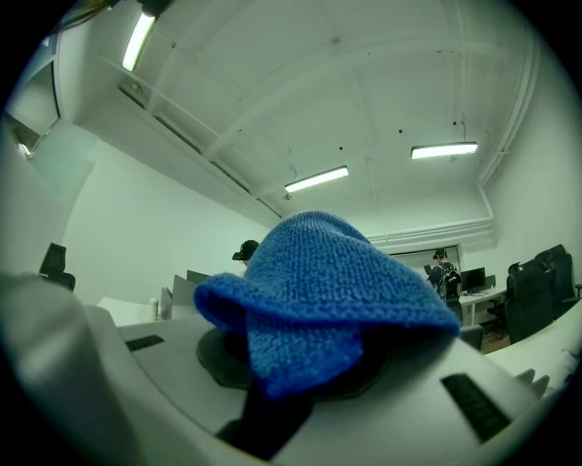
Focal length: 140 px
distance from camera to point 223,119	1.84 metres
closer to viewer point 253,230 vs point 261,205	Point 253,230
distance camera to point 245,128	2.02 metres
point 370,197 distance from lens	2.92 metres
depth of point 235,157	2.64 metres
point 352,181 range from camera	2.76 metres
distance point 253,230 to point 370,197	2.84 metres
